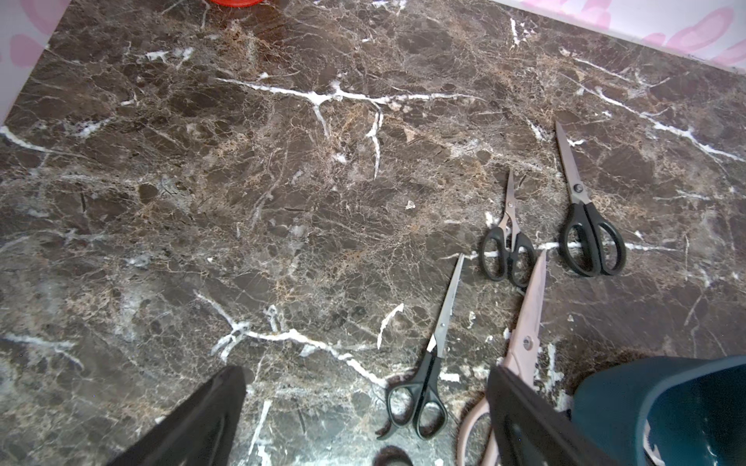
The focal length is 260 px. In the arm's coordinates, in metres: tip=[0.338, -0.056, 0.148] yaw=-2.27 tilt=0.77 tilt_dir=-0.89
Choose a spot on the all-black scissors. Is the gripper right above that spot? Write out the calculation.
All-black scissors: at (506, 256)
Going straight down, the gripper lands at: (336, 341)
Error right in the image ≈ 0.163 m
Error up in the image ≈ 0.070 m
Image right, in the arm's axes = (cos(yaw), sin(yaw)) = (cos(-2.27), sin(-2.27)) = (-0.644, -0.765)
Image up, in the arm's axes = (-sin(yaw), cos(yaw)) = (0.765, -0.644)
Move = error right × image right + error up × image up = 0.163 × (-0.644, -0.765) + 0.070 × (0.765, -0.644) = (-0.051, -0.170) m
Target = tip + move = (0.338, -0.056) + (-0.051, -0.170) = (0.287, -0.226) m
Distance to move = √((-0.051)² + (-0.170)²) = 0.177 m
Lined up (within 0.02 m)? 0.177 ≥ 0.02, so no
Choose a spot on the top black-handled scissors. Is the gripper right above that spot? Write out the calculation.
Top black-handled scissors: at (586, 220)
Going straight down, the gripper lands at: (336, 341)
Error right in the image ≈ 0.256 m
Error up in the image ≈ 0.107 m
Image right, in the arm's axes = (cos(yaw), sin(yaw)) = (cos(-2.27), sin(-2.27)) = (-0.644, -0.765)
Image up, in the arm's axes = (-sin(yaw), cos(yaw)) = (0.765, -0.644)
Move = error right × image right + error up × image up = 0.256 × (-0.644, -0.765) + 0.107 × (0.765, -0.644) = (-0.083, -0.265) m
Target = tip + move = (0.338, -0.056) + (-0.083, -0.265) = (0.255, -0.321) m
Distance to move = √((-0.083)² + (-0.265)²) = 0.278 m
Lined up (within 0.02 m)? 0.278 ≥ 0.02, so no
